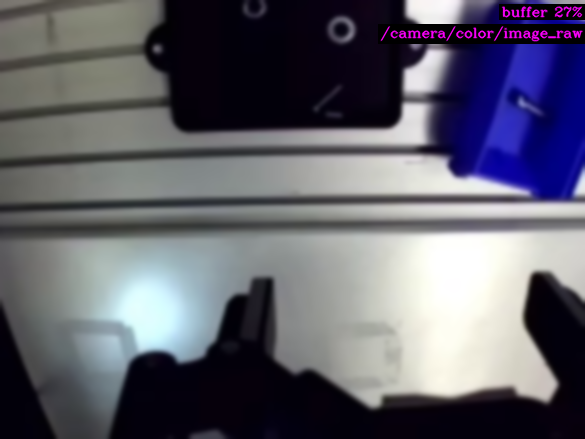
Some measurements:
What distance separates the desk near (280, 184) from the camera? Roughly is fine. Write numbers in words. Forty-nine centimetres
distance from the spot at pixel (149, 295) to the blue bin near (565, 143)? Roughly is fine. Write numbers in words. Forty-four centimetres
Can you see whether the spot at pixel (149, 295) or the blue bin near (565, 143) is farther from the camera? The spot at pixel (149, 295)
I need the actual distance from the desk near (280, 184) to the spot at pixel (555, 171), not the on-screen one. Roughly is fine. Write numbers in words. Twenty-six centimetres
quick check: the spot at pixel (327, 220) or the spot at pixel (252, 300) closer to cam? The spot at pixel (252, 300)
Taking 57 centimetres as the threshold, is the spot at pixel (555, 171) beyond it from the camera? No
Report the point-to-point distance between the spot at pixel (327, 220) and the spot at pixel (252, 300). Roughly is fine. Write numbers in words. Thirty-six centimetres
